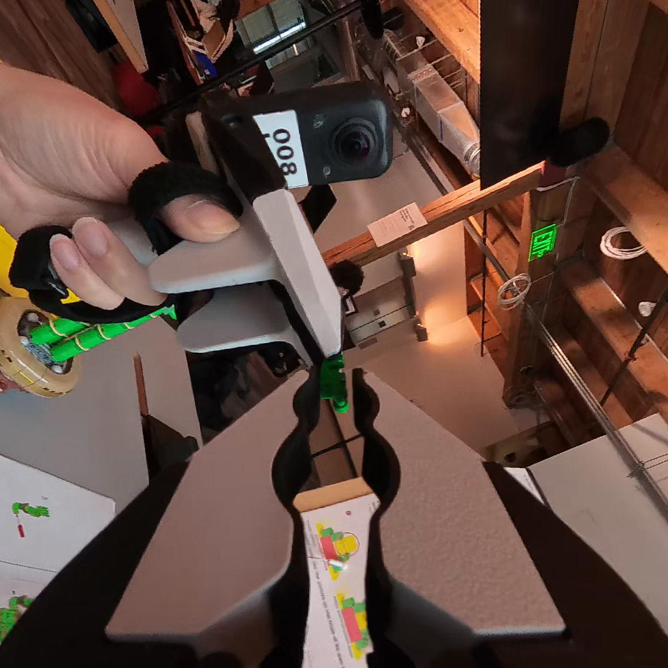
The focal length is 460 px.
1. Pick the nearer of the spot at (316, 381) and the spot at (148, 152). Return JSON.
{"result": "spot at (316, 381)"}
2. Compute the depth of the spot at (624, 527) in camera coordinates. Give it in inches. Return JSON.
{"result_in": 153.2}
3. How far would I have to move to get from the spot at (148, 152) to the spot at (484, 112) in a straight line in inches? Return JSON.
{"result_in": 140.0}
